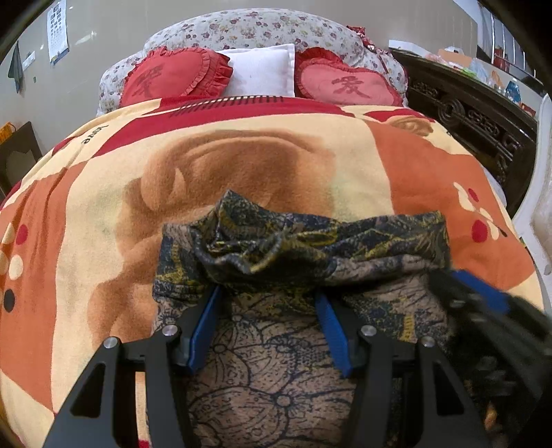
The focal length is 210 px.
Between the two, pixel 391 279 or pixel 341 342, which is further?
pixel 391 279

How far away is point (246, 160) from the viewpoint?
13.5cm

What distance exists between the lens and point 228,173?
0.435 feet

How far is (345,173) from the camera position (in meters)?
0.142

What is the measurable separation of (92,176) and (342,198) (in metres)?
0.226

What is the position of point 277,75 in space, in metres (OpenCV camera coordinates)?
(0.030, -0.495, 0.526)

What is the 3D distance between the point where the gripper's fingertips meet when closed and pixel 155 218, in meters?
0.090

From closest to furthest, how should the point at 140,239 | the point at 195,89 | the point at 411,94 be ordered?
the point at 140,239, the point at 195,89, the point at 411,94

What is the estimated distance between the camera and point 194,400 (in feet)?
0.234

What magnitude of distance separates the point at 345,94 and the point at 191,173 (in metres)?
0.641

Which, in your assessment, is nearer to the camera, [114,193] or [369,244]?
[369,244]

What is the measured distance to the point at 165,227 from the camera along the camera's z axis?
118 millimetres

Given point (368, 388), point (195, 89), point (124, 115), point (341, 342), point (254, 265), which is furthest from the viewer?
point (195, 89)

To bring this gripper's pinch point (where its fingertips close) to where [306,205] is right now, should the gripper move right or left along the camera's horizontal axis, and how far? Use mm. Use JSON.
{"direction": "right", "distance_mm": 24}

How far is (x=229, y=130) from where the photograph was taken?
0.525ft

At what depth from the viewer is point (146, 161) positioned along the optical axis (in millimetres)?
147

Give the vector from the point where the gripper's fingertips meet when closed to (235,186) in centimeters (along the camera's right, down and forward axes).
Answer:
(-2.0, -6.5, 0.0)

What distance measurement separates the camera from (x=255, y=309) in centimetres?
10.8

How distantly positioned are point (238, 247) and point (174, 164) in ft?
0.284

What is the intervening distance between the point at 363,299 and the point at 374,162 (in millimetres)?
121

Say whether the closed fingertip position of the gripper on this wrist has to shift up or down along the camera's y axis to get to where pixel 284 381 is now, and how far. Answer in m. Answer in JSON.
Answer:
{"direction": "down", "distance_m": 0.033}

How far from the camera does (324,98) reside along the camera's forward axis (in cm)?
56.0

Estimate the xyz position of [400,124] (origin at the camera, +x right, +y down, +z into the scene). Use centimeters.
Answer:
(25.3, -20.8, 30.4)

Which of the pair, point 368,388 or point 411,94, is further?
point 411,94

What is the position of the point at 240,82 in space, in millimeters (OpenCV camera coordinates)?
(-77, -433, 489)

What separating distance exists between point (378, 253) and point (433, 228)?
6.1cm

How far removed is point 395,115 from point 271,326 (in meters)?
0.449
